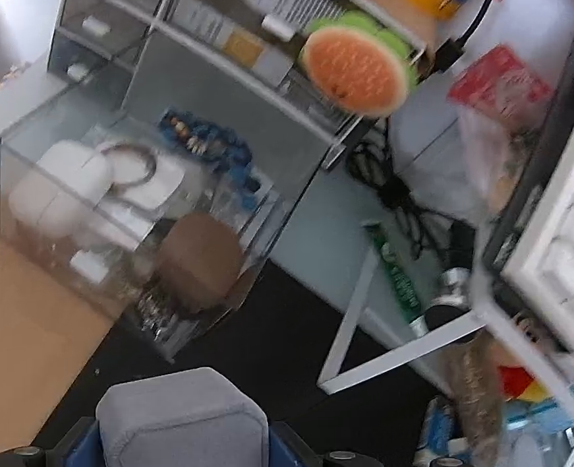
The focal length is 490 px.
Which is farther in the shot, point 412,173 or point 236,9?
point 412,173

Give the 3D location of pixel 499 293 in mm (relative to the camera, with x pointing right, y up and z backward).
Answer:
(106, -25, -224)

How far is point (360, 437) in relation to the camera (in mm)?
325

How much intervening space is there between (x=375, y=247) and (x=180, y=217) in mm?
208

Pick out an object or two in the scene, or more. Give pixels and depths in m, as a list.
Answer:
- grey velvet box (190, 462): 0.106 m
- white case (62, 192): 0.216 m

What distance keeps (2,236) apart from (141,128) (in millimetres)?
146

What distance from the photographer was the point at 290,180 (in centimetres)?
35.7

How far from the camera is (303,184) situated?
35.6 centimetres

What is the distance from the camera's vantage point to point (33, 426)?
8.63 inches

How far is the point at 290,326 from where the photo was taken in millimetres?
343

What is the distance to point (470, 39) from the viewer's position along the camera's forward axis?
13.99 inches

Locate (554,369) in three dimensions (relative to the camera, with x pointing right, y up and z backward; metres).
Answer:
(0.148, -0.064, -0.230)

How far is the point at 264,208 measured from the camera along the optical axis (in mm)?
361

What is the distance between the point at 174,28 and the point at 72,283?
0.598 ft

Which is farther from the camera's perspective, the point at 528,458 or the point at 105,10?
the point at 528,458

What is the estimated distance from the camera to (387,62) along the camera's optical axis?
248 mm

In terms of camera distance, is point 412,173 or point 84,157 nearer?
point 84,157

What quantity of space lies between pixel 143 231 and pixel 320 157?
0.439 ft
